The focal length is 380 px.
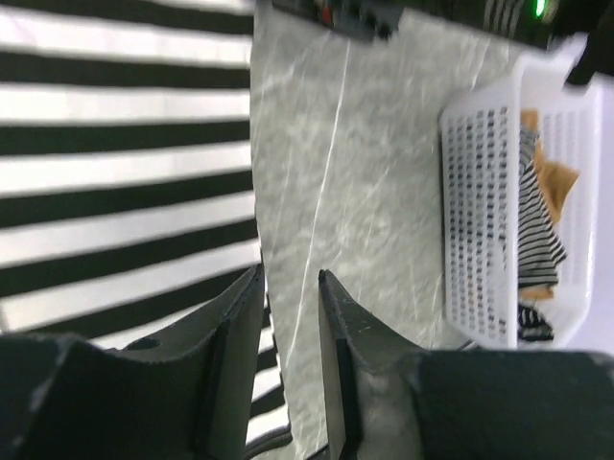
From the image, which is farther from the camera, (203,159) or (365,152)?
(365,152)

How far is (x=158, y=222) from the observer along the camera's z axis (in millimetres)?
256

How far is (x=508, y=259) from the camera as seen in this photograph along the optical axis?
1.221 feet

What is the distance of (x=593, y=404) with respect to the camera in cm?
3.0

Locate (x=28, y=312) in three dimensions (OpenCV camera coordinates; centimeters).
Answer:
(-16.0, 4.6, 21.4)

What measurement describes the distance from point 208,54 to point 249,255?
6.01 inches

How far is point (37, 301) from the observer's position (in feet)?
0.71

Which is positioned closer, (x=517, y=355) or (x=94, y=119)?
(x=517, y=355)

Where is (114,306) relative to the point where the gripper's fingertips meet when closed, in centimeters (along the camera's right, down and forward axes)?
(-11.8, 3.0, 9.4)

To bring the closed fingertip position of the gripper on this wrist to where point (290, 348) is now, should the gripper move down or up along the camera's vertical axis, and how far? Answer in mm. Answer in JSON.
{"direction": "down", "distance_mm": 87}

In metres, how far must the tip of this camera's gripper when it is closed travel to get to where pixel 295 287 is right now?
0.19

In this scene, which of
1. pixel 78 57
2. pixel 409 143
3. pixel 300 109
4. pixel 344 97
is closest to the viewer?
pixel 78 57

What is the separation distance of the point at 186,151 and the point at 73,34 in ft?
0.30

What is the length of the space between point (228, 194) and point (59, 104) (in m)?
0.12

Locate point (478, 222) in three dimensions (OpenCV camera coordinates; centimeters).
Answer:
(18.9, -1.1, 40.9)

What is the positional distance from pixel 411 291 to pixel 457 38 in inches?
12.41

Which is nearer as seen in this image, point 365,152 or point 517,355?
point 517,355

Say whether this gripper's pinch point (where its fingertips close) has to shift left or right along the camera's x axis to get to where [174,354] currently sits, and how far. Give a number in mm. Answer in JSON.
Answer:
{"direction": "left", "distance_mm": 18}

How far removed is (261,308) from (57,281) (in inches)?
6.10

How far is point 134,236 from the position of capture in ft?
0.81

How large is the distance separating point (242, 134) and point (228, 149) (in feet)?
0.06

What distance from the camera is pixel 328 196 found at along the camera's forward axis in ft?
1.15

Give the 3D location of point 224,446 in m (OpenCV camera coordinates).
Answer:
(-0.018, 0.047, 0.082)

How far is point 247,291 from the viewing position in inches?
4.43

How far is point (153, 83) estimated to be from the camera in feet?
0.81

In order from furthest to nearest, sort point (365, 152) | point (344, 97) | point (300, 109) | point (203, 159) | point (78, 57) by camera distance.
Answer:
point (365, 152) → point (344, 97) → point (300, 109) → point (203, 159) → point (78, 57)

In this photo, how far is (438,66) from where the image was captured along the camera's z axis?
439mm
